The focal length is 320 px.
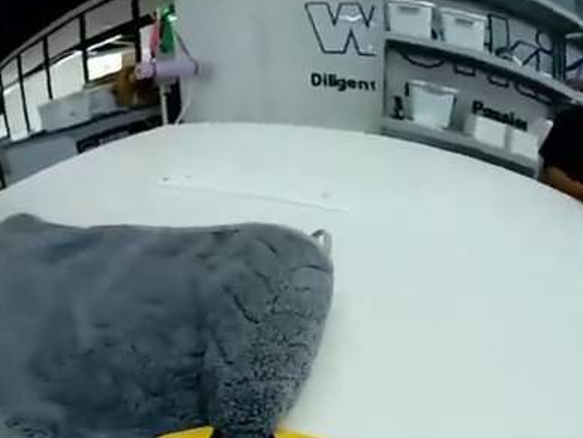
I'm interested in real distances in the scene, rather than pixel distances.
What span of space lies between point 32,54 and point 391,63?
18.127ft

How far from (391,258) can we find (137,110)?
2.603 metres

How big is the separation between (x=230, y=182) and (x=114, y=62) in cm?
424.2

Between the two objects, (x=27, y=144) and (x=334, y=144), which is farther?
(x=27, y=144)

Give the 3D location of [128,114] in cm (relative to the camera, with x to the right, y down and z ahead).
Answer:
(-123.9, -89.7, 220.7)

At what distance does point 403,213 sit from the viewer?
36.1cm

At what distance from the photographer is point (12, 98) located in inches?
156.86

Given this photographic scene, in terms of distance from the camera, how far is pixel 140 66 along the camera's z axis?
1.886 m

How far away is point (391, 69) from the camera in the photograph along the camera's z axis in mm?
2218

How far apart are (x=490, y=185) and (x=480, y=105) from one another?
207.9 centimetres

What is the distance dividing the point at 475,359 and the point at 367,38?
102.12 inches

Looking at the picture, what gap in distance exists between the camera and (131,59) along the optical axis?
3335 millimetres

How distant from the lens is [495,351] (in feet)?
0.555

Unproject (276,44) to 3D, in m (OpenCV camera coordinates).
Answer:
(-0.057, -1.464, 2.354)

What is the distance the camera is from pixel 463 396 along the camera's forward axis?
0.138 m

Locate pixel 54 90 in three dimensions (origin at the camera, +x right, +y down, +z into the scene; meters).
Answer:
(-3.597, -2.353, 3.796)

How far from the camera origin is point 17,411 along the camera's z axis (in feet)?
0.266

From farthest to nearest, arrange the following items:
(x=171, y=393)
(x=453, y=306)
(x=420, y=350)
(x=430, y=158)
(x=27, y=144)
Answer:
(x=27, y=144), (x=430, y=158), (x=453, y=306), (x=420, y=350), (x=171, y=393)

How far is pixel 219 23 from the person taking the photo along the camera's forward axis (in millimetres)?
2291

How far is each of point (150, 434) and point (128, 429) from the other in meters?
0.010

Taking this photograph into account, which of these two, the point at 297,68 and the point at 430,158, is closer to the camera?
the point at 430,158

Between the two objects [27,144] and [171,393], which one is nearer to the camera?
[171,393]

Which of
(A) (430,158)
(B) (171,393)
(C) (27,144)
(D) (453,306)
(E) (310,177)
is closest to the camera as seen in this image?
(B) (171,393)
